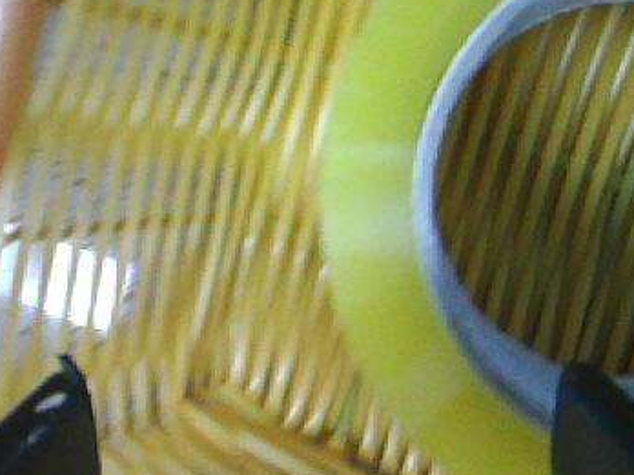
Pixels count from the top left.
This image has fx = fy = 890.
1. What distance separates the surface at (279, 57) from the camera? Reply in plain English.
Estimated at 7 inches.
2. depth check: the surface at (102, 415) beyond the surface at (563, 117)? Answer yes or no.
no
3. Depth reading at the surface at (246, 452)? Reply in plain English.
7 inches from the camera.
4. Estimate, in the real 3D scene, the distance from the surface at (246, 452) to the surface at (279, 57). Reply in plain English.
About 3 inches, straight-line.
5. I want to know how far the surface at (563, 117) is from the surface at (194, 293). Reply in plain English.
About 3 inches.
